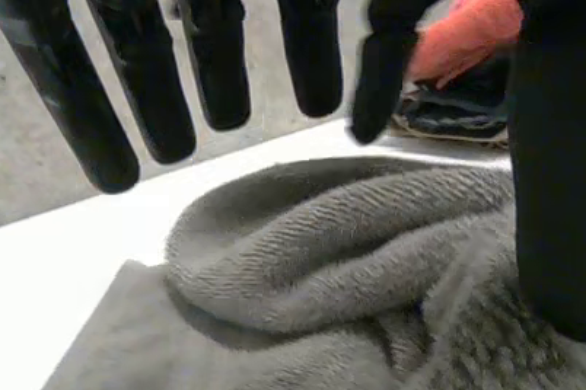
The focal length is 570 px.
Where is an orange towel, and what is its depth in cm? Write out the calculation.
Location: (481, 24)
Endpoints: (447, 16), (476, 63)
Apparent span = √((476 - 447)² + (63 - 16)²) = 55 px
Actual span ≈ 5.4 cm
Distance = focal length · actual span / apparent span = 570 · 5.4 / 55 = 56.0 cm
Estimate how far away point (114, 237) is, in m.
0.521
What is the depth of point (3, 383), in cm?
30.8
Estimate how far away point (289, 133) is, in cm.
88.7
